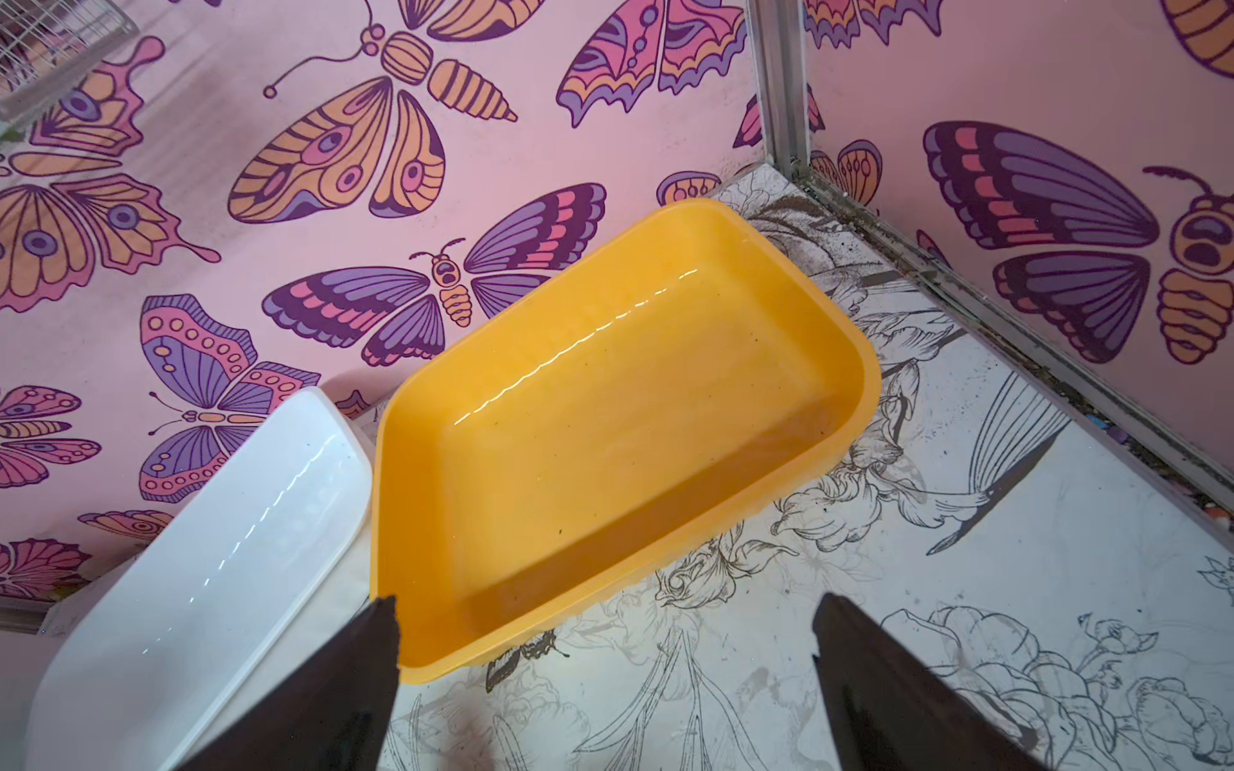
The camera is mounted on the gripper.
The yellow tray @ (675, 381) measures 34.9 centimeters across.
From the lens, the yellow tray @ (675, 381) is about 36.4 centimeters away.
